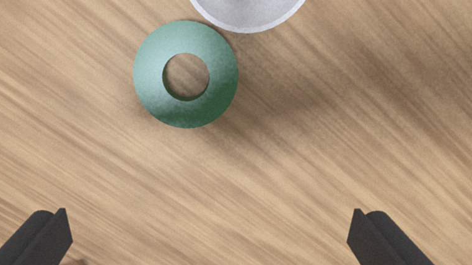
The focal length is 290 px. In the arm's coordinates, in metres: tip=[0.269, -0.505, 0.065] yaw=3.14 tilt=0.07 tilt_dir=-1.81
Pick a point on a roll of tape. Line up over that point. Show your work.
Roll of tape: at (158, 86)
Spot straight below the gripper: (207, 128)
Error right in the picture ≈ -0.033 m
Error up in the picture ≈ 0.035 m
Picture right, in the arm's axes = (cos(yaw), sin(yaw)) = (cos(3.14), sin(3.14)) = (-1.000, 0.002)
Picture up, in the arm's axes = (-sin(yaw), cos(yaw)) = (-0.002, -1.000)
Move = error right * picture right + error up * picture up = -0.033 * (-1.000, 0.002) + 0.035 * (-0.002, -1.000) = (0.033, -0.035) m
Target = tip + move = (0.269, -0.505) + (0.033, -0.035) = (0.302, -0.540) m
Distance to move = sqrt(0.033^2 + (-0.035)^2) = 0.048 m
Lined up before moving (within 0.02 m)? 0.048 >= 0.02, so no
